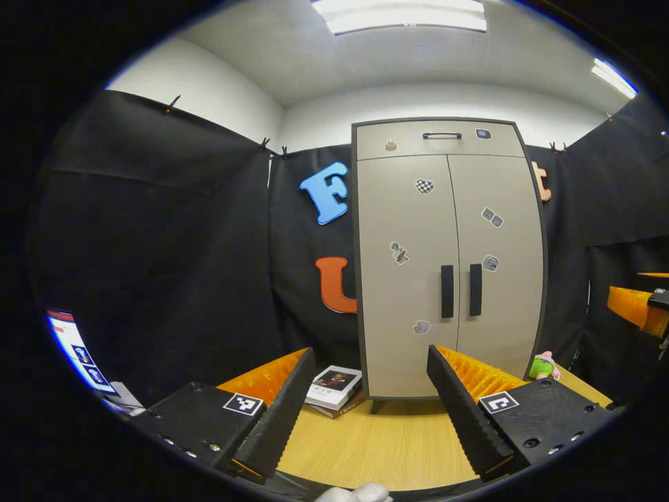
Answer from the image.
how far away is the spot at pixel (259, 334) from the camera in this shot
Use cm. Digits only.
=> 98.5
Length of the straight line joining the beige double-door shoe cabinet at (447, 258) and the spot at pixel (306, 273), in cm? Digits only.
=> 76.4
Where along the depth axis is the beige double-door shoe cabinet at (447, 258), counting from the camera, in cm? Digits only.
=> 49.4
Report the depth value at the spot at pixel (352, 284). Use cm. Digits only.
=> 106.8
how far away is the black handle at (441, 136) from the spot at pixel (259, 334)
Use cm. Digits only.
=> 117.4
Give me the range from the camera to the black handle at (441, 136). Use cm. Digits only.
=> 50.8
Roughly how much farther back than the spot at pixel (537, 329) is the spot at pixel (323, 326), in cm? Digits only.
=> 69.8
The spot at pixel (306, 273) and the spot at pixel (325, 111): which one is nearer to the camera?
=> spot at pixel (306, 273)
